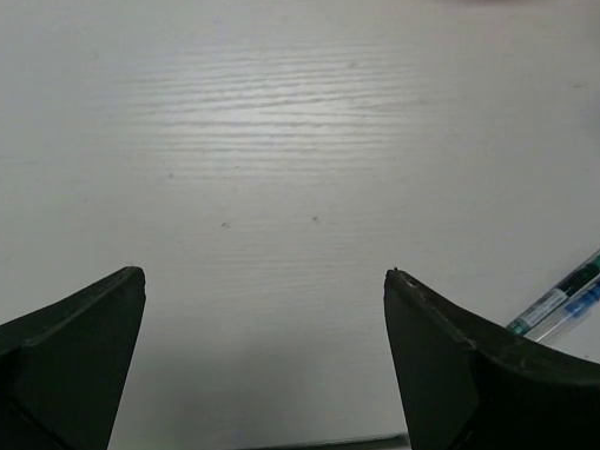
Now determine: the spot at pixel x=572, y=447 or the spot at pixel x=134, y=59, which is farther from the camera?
The spot at pixel x=134, y=59

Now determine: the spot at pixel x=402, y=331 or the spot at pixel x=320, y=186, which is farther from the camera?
The spot at pixel x=320, y=186

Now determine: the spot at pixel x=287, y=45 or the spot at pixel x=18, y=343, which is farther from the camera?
The spot at pixel x=287, y=45

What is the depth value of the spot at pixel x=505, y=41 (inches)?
11.5 inches

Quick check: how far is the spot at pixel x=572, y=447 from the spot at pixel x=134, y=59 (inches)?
10.8 inches

